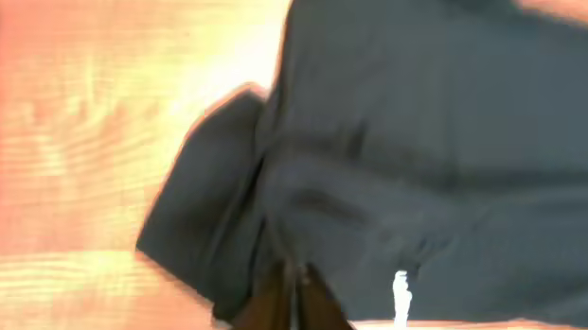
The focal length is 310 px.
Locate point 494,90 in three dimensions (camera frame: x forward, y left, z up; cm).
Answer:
(26.8, -17.7, 6.6)

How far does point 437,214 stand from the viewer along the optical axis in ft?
0.872

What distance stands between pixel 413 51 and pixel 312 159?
12.8cm

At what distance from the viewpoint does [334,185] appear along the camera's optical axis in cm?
26.1

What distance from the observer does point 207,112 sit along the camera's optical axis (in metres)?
0.255

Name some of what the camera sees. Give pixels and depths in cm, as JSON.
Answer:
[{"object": "black shirt", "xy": [419, 136], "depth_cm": 26.4}, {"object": "sleeve", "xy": [197, 212], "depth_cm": 25.5}]

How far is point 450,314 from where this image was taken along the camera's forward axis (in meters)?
0.267

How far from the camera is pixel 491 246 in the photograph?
268 millimetres

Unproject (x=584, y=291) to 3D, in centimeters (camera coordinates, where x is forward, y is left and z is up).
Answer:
(27.4, -26.3, -11.5)

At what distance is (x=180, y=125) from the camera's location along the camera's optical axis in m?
0.253

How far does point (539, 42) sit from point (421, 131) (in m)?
0.136

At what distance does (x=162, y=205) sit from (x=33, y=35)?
0.561 feet

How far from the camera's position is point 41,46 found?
9.71 inches

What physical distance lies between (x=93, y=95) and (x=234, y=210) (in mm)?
148

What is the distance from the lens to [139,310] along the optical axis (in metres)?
0.253
